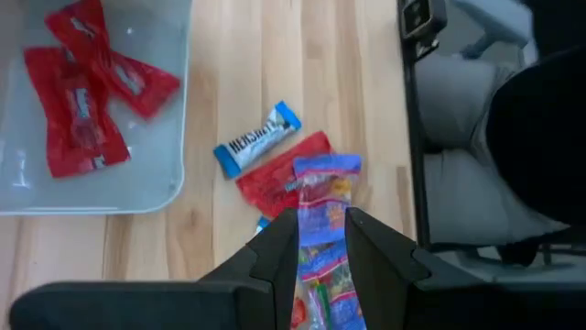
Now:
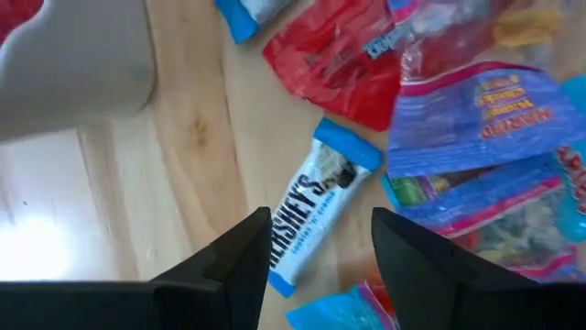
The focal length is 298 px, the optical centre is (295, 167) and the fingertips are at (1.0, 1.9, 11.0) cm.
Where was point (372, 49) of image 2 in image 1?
[287, 188]
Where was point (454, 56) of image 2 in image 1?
[319, 194]
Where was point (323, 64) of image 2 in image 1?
[265, 191]
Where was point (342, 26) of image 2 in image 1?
[275, 175]
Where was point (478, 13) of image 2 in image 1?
[326, 179]
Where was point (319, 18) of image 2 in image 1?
[265, 171]
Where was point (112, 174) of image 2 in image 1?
[123, 245]
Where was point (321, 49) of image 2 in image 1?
[265, 184]
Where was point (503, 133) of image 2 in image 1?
[336, 228]
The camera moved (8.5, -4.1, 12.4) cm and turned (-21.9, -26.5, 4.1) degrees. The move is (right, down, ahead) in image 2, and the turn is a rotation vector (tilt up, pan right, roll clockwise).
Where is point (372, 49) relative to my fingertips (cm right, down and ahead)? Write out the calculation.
Match in image 1: (287, 188)
Lens distortion: small
Without the rotation = (287, 188) rotated by (21.9, 26.5, -4.1) degrees = (436, 60)
Disparity in x = 436 - 372 = 64 px
Pixels from centre = 436 - 295 = 141 px
Depth = (focal length * move right - pixels from centre * move ahead) / disparity = (298 * 8.5 - 141 * 12.4) / 64 = (2533 - 1748.4) / 64 = 784.6 / 64 = 12.3 cm
Right of the camera = (x - centre x) * depth / focal length = (372 - 295) * 12.3 / 298 = 3.2 cm
Down from the camera = (y - centre y) * depth / focal length = (49 - 167) * 12.3 / 298 = -4.9 cm
From the fingertips = (right, down, depth) - fingertips = (3.2, -4.9, 12.3) - (1.0, 1.9, 11.0) = (2.2, -6.8, 1.3) cm
If I closed now, would that point be between the fingertips? no
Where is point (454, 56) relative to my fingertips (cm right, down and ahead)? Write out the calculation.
Match in image 1: (319, 194)
Lens distortion: small, but the parallax is too slight for a reliable depth
Depth ≈ 12.1 cm
Right of the camera = (x - centre x) * depth / focal length = (454 - 295) * 12.1 / 298 = 6.5 cm
Down from the camera = (y - centre y) * depth / focal length = (56 - 167) * 12.1 / 298 = -4.5 cm
From the fingertips = (right, down, depth) - fingertips = (6.5, -4.5, 12.1) - (1.0, 1.9, 11.0) = (5.5, -6.4, 1.1) cm
If I closed now, would that point be between the fingertips? no
